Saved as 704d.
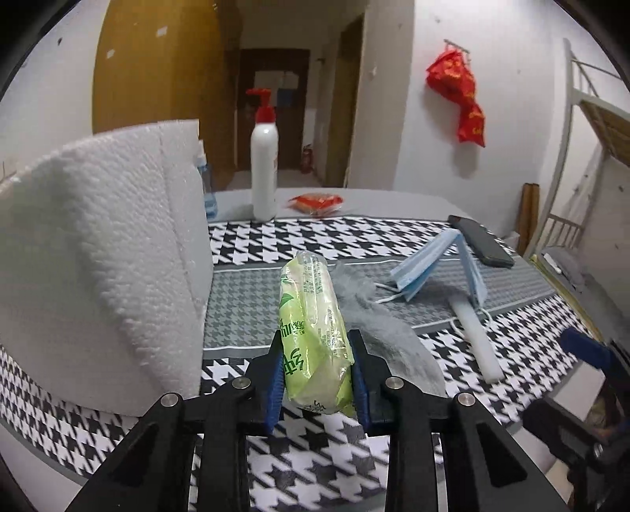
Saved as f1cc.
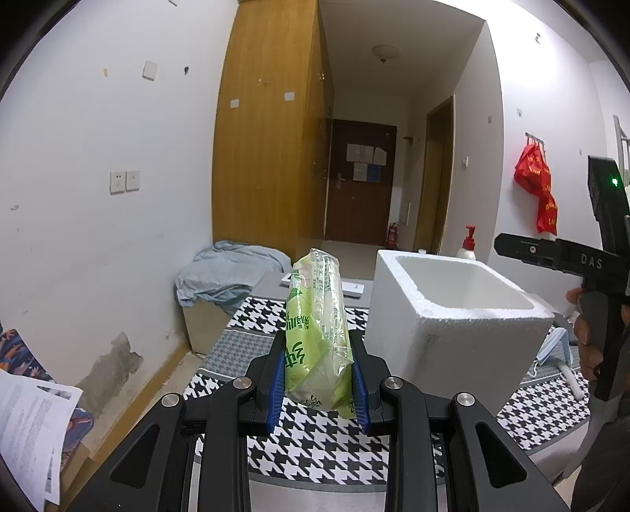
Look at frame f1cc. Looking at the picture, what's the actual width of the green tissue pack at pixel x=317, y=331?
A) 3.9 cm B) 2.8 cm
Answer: B) 2.8 cm
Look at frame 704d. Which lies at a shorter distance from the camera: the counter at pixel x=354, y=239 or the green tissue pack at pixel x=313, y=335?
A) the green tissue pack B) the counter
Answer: A) the green tissue pack
